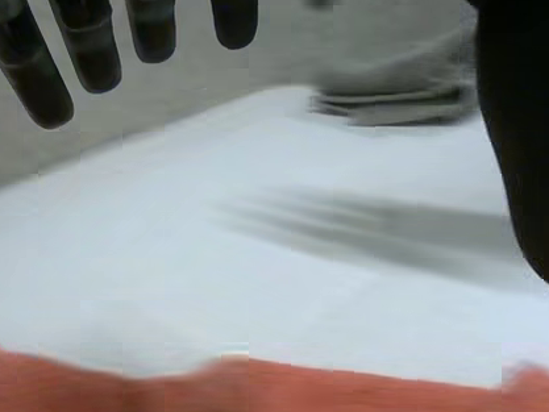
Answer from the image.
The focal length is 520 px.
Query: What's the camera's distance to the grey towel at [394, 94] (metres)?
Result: 0.634 metres
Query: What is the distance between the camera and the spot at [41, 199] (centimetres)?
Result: 58.6 centimetres
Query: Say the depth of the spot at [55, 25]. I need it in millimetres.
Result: 692 millimetres
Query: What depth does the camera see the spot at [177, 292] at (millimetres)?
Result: 352 millimetres
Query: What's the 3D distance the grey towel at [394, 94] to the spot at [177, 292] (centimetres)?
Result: 40.1 centimetres
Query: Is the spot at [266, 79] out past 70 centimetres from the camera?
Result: yes
